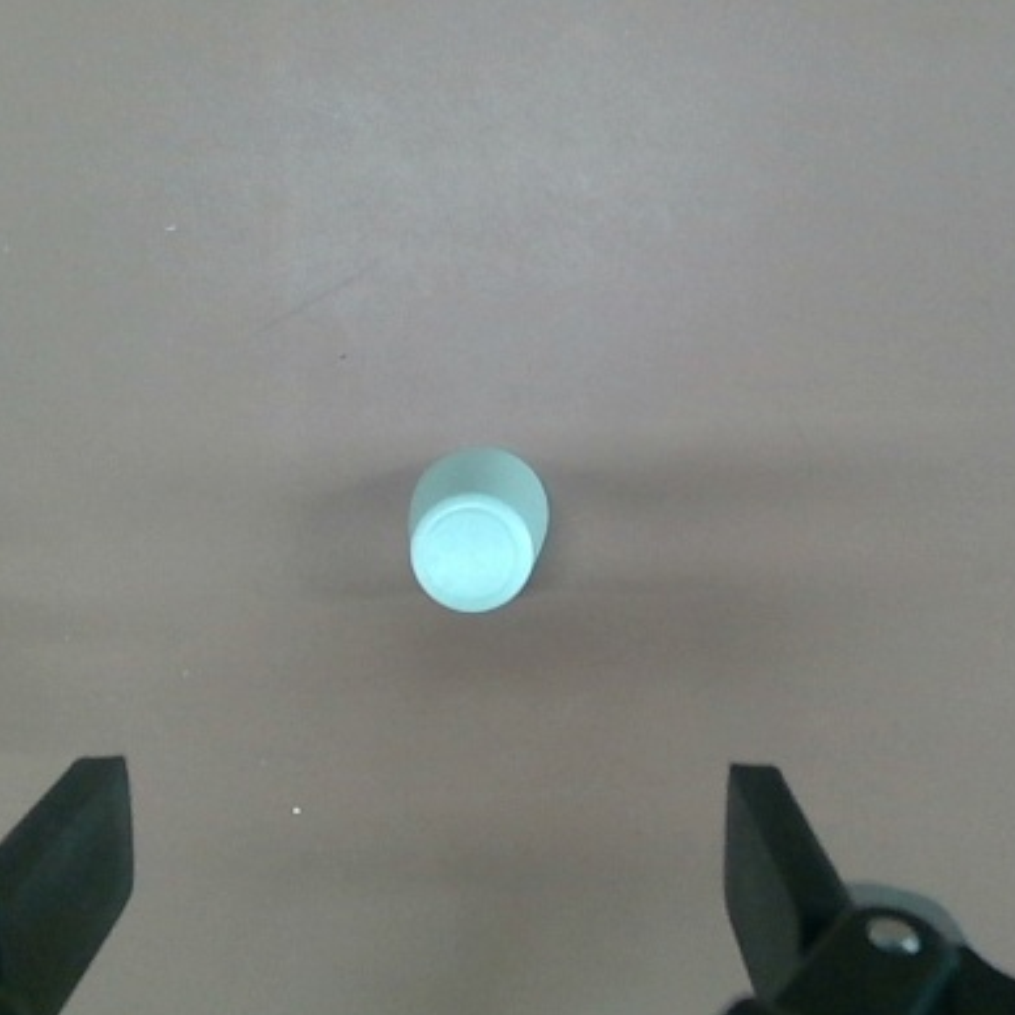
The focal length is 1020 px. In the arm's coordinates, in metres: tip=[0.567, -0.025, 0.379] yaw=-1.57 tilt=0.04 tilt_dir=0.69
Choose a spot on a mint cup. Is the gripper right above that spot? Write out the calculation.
Mint cup: pixel (480, 514)
Going straight down, the gripper lands at: (491, 491)
Offset right in the image ≈ -0.005 m
Offset up in the image ≈ -0.008 m
Image right, in the arm's axes = (cos(yaw), sin(yaw)) = (cos(-1.57), sin(-1.57)) = (0.001, -1.000)
Image up, in the arm's axes = (-sin(yaw), cos(yaw)) = (1.000, 0.001)
Move = offset right × image right + offset up × image up = -0.005 × (0.001, -1.000) + (-0.008) × (1.000, 0.001) = (-0.008, 0.005) m
Goal = tip + move = (0.567, -0.025) + (-0.008, 0.005) = (0.559, -0.020) m
Length of the move = √((-0.008)² + 0.005²) = 0.009 m
Lined up (within 0.02 m)? 0.009 < 0.02, so yes
